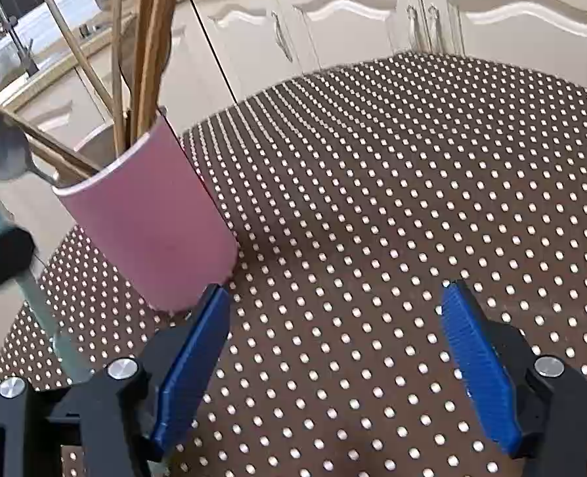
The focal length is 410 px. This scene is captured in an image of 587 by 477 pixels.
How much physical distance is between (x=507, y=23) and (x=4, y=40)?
63.33 inches

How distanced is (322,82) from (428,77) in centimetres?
11.5

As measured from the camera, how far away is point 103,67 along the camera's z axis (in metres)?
0.984

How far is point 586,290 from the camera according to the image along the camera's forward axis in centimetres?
16.4

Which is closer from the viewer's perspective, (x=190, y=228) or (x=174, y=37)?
(x=190, y=228)

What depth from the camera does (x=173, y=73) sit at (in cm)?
113.5

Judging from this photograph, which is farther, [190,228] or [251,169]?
[251,169]

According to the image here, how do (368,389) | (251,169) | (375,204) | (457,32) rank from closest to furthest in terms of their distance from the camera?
1. (368,389)
2. (375,204)
3. (251,169)
4. (457,32)

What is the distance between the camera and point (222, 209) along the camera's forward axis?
1.029ft

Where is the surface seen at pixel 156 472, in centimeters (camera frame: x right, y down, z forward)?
(-7.5, 12.6, 18.2)

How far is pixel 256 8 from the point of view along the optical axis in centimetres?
90.2

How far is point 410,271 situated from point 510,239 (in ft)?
0.197

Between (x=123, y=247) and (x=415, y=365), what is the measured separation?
6.52 inches

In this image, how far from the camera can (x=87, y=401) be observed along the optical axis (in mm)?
70

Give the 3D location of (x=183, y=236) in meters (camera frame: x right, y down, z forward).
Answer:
(-0.064, 0.000, 0.232)

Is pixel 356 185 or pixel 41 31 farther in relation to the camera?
pixel 41 31

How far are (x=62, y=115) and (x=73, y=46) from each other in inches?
35.40

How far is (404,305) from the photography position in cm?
20.6

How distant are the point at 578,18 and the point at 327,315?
56.6 cm

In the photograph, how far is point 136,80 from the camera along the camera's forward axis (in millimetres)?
190

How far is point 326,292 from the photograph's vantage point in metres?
0.227

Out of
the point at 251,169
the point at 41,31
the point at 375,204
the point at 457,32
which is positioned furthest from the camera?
the point at 41,31

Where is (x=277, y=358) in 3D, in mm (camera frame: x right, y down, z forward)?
(-9, 64, 210)
